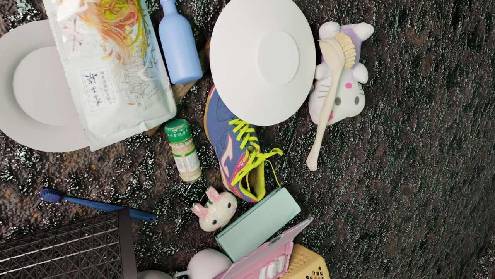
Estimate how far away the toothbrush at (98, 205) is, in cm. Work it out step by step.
Opposite edges: (39, 193), (155, 220)
True size across the view ≈ 18.8 cm
Size in pixels = √((155 - 39)² + (220 - 193)²) = 119 px
Focal length ≈ 350 px
Distance from the camera = focal length · true size / size in pixels = 350 · 18.8 / 119 = 55.3 cm
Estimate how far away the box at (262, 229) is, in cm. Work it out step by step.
Opposite edges: (223, 251), (292, 197)
True size across the view ≈ 19.2 cm
Size in pixels = √((292 - 223)² + (251 - 197)²) = 88 px
Distance from the camera = focal length · true size / size in pixels = 350 · 19.2 / 88 = 76.4 cm
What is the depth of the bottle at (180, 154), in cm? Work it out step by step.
Opposite edges: (174, 119), (195, 181)
True size across the view ≈ 11.0 cm
Size in pixels = √((195 - 174)² + (181 - 119)²) = 65 px
Distance from the camera = focal length · true size / size in pixels = 350 · 11.0 / 65 = 59.2 cm
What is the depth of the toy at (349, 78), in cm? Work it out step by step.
Opposite edges: (344, 25), (333, 124)
True size across the view ≈ 20.9 cm
Size in pixels = √((344 - 333)² + (124 - 25)²) = 100 px
Distance from the camera = focal length · true size / size in pixels = 350 · 20.9 / 100 = 73.1 cm
